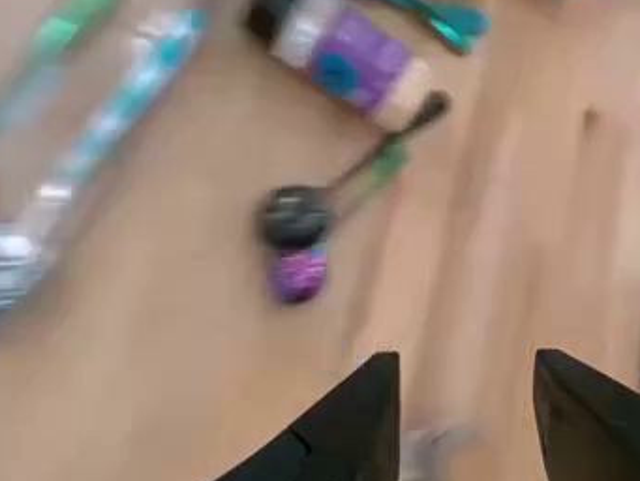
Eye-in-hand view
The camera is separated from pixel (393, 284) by 14 inches.
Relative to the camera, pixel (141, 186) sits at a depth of 13 inches.
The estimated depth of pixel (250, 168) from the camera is 14 inches.
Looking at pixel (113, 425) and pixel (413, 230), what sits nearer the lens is pixel (113, 425).
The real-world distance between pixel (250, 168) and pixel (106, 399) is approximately 6 inches.
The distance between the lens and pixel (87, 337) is 12 inches.
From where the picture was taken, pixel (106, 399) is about 12 inches away.
